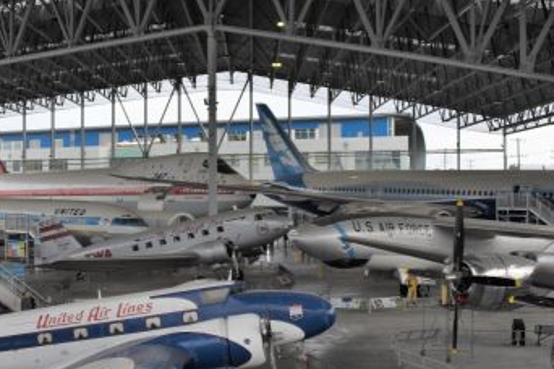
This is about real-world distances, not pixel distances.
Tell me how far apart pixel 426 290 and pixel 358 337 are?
10803 millimetres

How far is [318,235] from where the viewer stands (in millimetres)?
30789

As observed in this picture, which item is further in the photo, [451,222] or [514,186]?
[514,186]

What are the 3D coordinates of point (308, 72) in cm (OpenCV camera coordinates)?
(236, -863, 5669)

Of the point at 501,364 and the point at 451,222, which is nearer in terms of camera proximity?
the point at 501,364

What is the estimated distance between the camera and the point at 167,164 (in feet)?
135

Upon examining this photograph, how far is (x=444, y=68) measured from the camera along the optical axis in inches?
2007

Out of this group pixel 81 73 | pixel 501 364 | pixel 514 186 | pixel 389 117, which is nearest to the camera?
pixel 501 364

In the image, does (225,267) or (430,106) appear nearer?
(225,267)

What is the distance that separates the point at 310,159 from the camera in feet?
217

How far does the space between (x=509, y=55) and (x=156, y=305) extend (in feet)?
108

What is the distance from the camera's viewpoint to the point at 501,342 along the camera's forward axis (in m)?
22.1

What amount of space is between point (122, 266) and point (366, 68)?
2796 centimetres

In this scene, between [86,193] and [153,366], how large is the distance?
105ft

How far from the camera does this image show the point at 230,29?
25668 mm

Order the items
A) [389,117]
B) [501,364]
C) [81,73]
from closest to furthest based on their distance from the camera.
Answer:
1. [501,364]
2. [81,73]
3. [389,117]

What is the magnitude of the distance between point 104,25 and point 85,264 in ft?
68.3

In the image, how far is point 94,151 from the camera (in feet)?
231

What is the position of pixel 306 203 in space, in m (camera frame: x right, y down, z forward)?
(1.67, 1.08, 41.69)

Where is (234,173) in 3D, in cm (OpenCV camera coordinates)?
(-250, -60, 4181)

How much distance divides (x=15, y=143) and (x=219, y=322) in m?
65.5

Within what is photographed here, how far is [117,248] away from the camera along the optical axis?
94.4 feet

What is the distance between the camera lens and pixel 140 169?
137 ft
